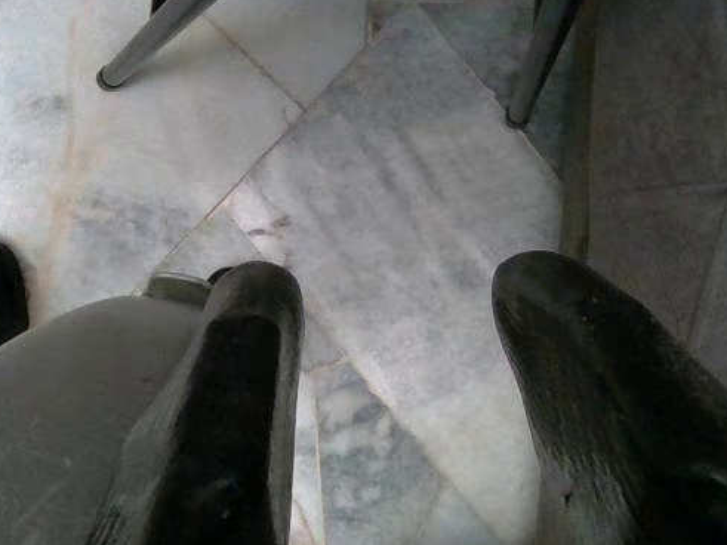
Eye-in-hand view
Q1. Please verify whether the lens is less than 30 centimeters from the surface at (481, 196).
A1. No

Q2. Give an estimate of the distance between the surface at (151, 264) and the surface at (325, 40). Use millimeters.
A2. 305 millimeters

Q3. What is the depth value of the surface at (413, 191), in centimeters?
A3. 65.6 centimeters

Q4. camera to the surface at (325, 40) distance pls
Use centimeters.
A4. 63.4 centimeters

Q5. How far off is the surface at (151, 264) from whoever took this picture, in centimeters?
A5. 63.1 centimeters

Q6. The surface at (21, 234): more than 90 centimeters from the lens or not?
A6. No

